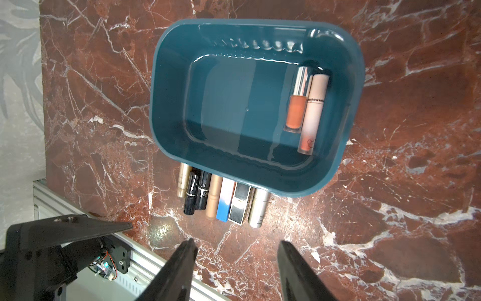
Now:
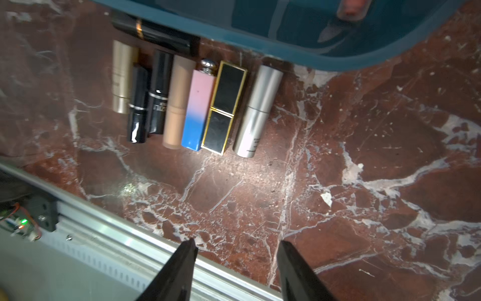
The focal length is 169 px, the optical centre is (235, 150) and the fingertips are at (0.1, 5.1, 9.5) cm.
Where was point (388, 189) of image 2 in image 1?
[357, 251]
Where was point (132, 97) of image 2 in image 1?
[188, 188]
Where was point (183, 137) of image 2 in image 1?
[217, 213]
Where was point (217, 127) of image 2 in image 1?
[237, 209]
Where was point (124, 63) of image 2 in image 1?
[185, 171]
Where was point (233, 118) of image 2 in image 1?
[247, 203]
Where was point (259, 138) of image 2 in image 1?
[263, 215]
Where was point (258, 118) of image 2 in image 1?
[261, 204]
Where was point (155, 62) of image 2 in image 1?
[202, 172]
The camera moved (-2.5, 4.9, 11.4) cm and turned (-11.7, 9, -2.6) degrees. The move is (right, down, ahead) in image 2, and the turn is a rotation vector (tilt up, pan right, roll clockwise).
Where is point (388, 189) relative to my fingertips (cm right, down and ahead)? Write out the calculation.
Same point in image 1: (357, 251)
Lens distortion: small
Without the rotation = (357, 251) rotated by (11.7, -9, 2.6) degrees = (309, 206)
Shift in x = 309 - 388 = -79 px
Pixels from centre = 309 - 235 = 74 px
Depth = (focal length * move right - pixels from centre * move ahead) / shift = (169 * (-2.5) - 74 * 11.4) / (-79) = (-422.5 - 843.6) / (-79) = -1266.1 / (-79) = 16.0 cm
Right of the camera ~ 14.5 cm
Down from the camera ~ 3.4 cm
From the fingertips = (right, down, depth) - fingertips = (14.5, 3.4, 16.0) - (0.1, 5.1, 9.5) = (14.4, -1.7, 6.5) cm
Between the fingers? no
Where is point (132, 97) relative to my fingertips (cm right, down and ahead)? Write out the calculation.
Same point in image 1: (188, 188)
Lens distortion: small, but non-square pixels can throw off triangulation
Depth by eye ~ 16.9 cm
Right of the camera ~ -10.4 cm
Down from the camera ~ -5.0 cm
From the fingertips = (right, down, depth) - fingertips = (-10.4, -5.0, 16.9) - (0.1, 5.1, 9.5) = (-10.5, -10.1, 7.4) cm
Between the fingers? no
